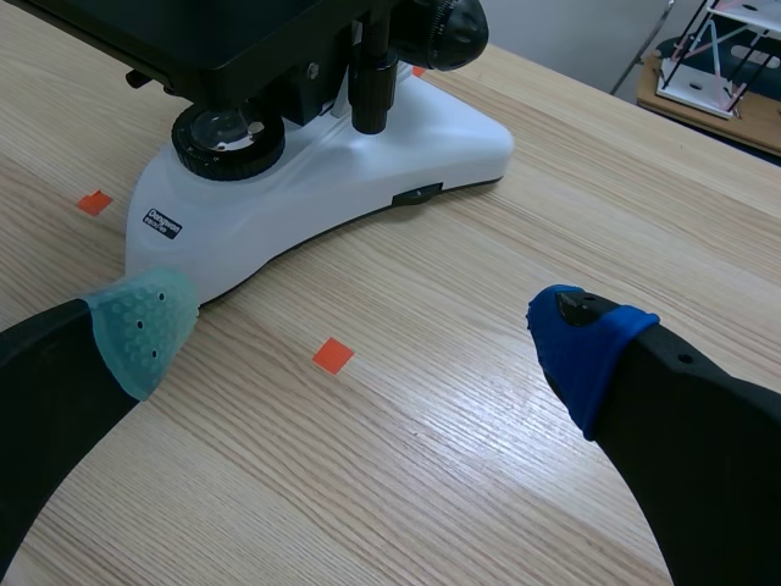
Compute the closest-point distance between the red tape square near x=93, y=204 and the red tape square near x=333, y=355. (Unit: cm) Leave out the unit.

20

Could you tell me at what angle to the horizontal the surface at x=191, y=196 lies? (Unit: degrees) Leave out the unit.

30

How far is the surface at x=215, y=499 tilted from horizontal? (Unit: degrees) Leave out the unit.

0

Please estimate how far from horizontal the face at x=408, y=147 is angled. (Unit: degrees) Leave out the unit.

22

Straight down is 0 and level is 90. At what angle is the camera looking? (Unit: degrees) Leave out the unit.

32

